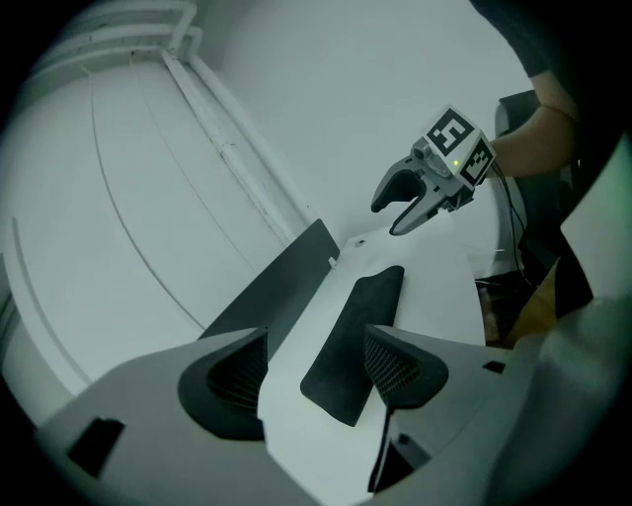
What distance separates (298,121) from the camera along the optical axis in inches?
27.55

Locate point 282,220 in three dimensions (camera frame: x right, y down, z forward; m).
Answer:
(-0.179, -0.172, 0.761)

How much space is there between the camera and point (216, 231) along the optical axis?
0.601 meters

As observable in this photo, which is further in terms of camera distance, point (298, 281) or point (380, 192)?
point (298, 281)

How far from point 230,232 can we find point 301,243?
14.22 inches

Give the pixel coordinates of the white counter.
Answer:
[434, 288]

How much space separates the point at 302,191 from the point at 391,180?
762 millimetres

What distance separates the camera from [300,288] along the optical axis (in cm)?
54.2

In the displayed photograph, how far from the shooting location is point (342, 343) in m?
0.337

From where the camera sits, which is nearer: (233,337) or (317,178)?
(233,337)

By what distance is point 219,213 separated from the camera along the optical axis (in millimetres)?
624

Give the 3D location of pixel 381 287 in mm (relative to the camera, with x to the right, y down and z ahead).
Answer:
(186, 96, 403)

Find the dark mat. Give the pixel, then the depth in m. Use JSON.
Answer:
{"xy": [355, 327], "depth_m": 0.351}

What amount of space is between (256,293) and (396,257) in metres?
0.495

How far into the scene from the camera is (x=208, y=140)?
0.607 m

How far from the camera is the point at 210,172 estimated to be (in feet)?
2.021

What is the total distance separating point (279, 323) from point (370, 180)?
2.627 feet

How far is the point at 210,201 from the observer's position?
602mm

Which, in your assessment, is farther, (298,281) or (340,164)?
(340,164)
